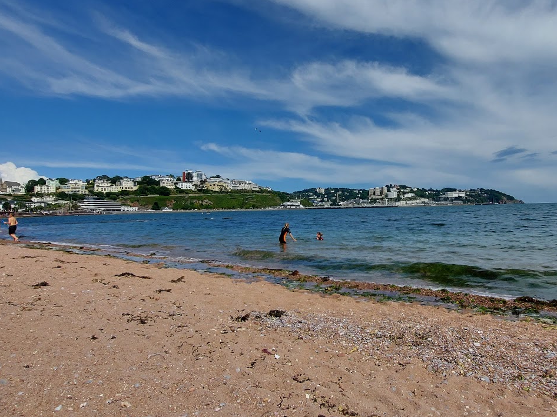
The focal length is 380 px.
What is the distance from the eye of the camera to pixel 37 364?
21.0 ft

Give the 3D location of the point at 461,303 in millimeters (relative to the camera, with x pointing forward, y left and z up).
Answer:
(11120, -5840, -3048)

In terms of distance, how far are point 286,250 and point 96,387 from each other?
2066cm

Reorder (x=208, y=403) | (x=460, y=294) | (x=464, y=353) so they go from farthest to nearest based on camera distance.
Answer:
(x=460, y=294) > (x=464, y=353) > (x=208, y=403)

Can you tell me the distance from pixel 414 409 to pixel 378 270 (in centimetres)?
1310

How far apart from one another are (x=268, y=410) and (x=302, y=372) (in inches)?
49.4

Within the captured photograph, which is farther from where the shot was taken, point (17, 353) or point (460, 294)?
point (460, 294)

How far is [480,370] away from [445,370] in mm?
606

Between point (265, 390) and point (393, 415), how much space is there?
1.81 metres

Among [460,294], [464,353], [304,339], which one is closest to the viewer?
[464,353]

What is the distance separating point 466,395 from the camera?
527 cm

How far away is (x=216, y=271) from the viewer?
1870 cm

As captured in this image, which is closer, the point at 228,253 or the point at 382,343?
the point at 382,343

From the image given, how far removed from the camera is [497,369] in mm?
5967

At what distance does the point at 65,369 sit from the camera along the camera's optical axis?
629cm

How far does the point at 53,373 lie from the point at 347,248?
21829 mm

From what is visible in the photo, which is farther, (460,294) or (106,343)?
(460,294)

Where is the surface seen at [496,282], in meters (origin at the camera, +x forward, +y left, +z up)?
(13.80, -8.78, -3.05)

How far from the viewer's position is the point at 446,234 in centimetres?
3409

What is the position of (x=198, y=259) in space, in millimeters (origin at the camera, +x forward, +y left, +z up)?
(23562, 4258, -3003)

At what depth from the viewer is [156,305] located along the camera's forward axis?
10638 millimetres

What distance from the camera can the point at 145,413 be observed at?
201 inches

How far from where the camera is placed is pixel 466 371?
6.00m
